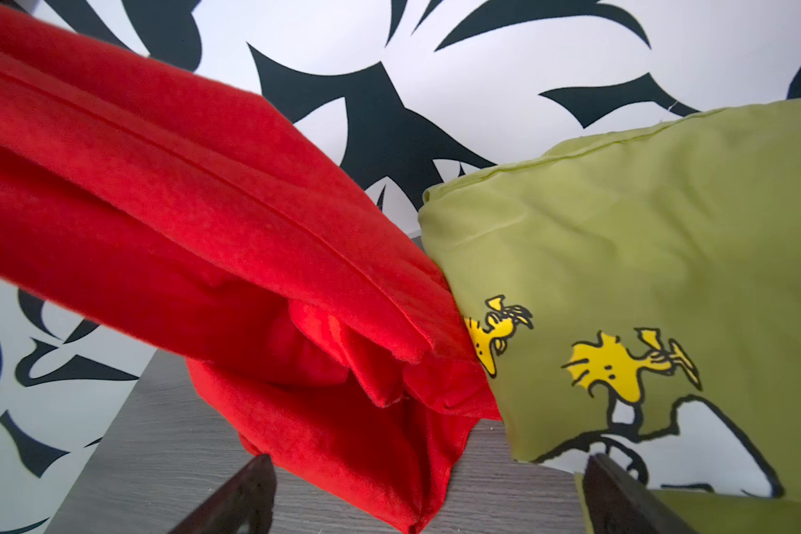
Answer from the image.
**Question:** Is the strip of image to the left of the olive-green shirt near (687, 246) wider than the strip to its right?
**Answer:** yes

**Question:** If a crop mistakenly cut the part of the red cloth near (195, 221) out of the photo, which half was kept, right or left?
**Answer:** right

